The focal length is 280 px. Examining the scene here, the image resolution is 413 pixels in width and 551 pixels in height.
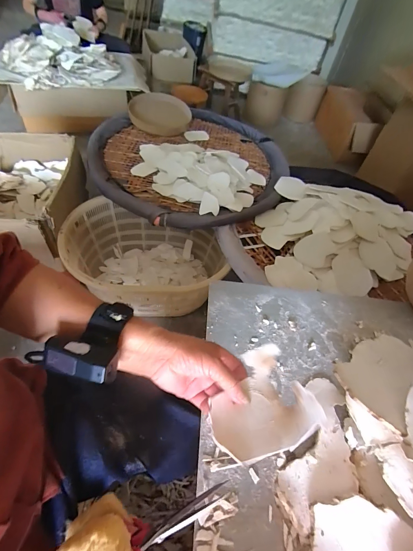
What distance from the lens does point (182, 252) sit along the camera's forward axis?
1.283 metres

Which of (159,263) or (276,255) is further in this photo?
(159,263)

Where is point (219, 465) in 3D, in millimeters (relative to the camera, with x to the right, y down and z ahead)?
(17, 246, 364)

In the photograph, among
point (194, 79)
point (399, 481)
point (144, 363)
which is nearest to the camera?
point (144, 363)

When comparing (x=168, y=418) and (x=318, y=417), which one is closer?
(x=318, y=417)

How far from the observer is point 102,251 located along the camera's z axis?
121.3 centimetres

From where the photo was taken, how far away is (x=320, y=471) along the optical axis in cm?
36.0

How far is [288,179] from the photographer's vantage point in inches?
46.35

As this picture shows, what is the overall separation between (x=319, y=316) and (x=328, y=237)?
0.493m

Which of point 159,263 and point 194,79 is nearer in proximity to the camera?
point 159,263

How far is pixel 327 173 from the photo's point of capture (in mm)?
1355

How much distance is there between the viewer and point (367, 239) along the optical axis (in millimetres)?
942

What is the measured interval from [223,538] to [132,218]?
1066mm

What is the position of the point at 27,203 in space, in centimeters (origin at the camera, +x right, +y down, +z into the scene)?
(-77.2, -30.8, 121.2)

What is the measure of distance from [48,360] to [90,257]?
875 mm

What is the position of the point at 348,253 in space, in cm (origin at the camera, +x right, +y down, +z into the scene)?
(47.3, -7.4, 93.9)

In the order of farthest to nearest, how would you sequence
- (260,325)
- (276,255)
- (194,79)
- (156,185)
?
(194,79)
(156,185)
(276,255)
(260,325)

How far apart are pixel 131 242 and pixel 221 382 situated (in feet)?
3.407

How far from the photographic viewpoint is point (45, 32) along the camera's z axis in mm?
2064

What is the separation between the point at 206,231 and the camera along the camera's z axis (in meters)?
1.171

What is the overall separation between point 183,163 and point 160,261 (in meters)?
0.424

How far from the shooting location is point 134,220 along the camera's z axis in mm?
1187

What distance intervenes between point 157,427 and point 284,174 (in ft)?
3.601
